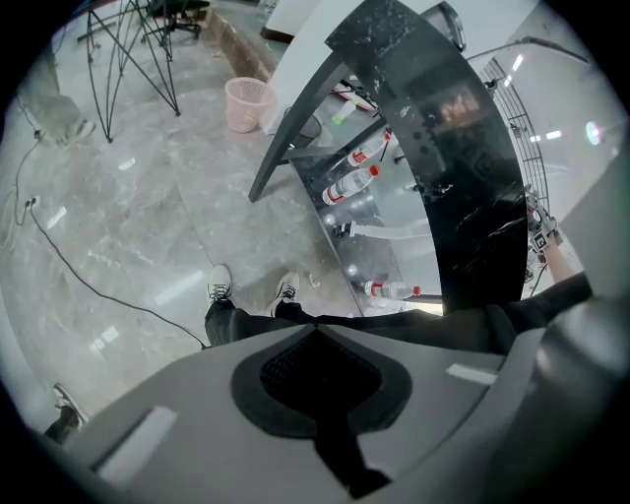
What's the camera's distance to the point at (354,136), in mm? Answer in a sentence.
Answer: The range from the camera to the point at (354,136) is 787 millimeters.
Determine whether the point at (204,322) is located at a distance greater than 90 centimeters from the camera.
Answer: No.
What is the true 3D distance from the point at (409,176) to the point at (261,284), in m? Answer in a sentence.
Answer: The segment joining the point at (409,176) and the point at (261,284) has a length of 1.665 meters.
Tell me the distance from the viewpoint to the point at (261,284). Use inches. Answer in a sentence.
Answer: Seen from the camera, the point at (261,284) lies at a depth of 28.0 inches.
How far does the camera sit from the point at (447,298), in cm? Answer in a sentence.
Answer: The point at (447,298) is at a depth of 21.1 centimeters.
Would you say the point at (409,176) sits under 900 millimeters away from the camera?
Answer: No.
